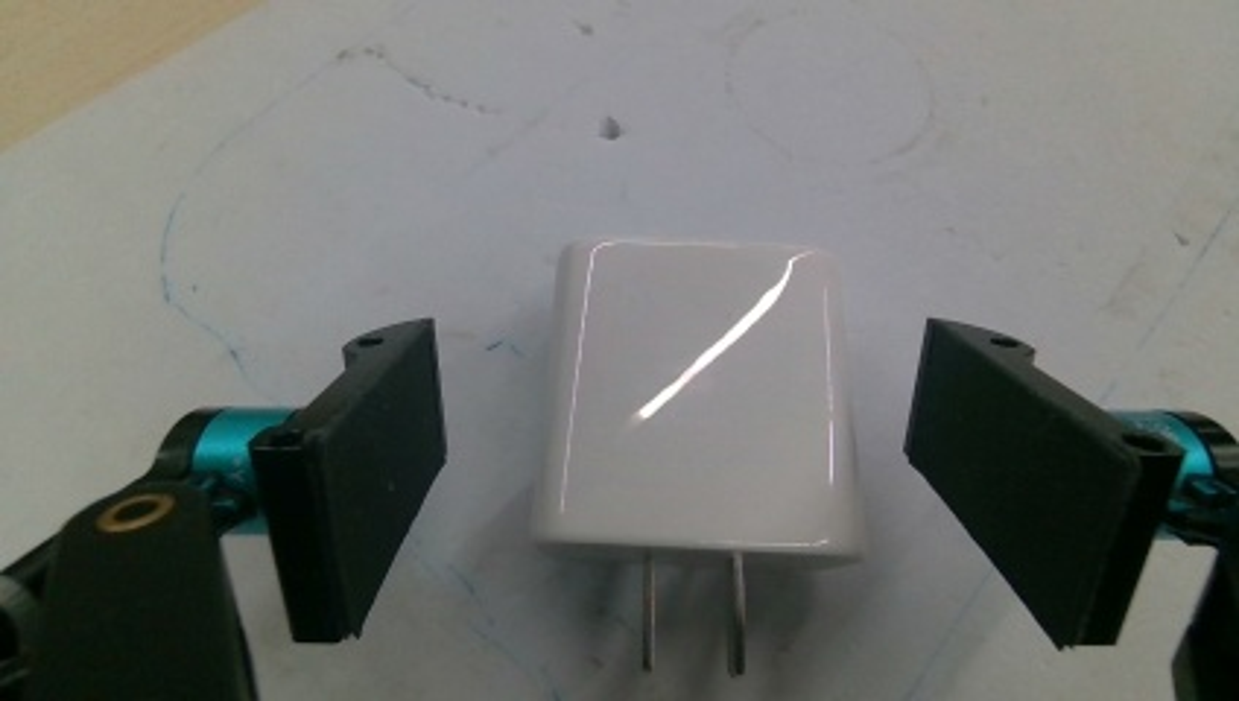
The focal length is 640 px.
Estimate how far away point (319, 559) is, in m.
0.067
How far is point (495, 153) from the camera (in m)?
0.142
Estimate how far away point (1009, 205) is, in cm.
13.8
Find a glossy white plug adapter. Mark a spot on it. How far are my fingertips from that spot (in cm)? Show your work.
Where the fingertips would meet: pixel (673, 392), depth ≈ 11.4 cm
Glossy white plug adapter: pixel (699, 401), depth ≈ 9.6 cm
Ahead = object depth - fingertip depth = 9.6 - 11.4 = -1.8 cm
Right of the fingertips ≈ 0.2 cm
Down from the fingertips ≈ 0.0 cm
Total distance = √(ahead² + right² + down²) = √((-1.8)² + 0.2² + 0.0²) = 1.8 cm
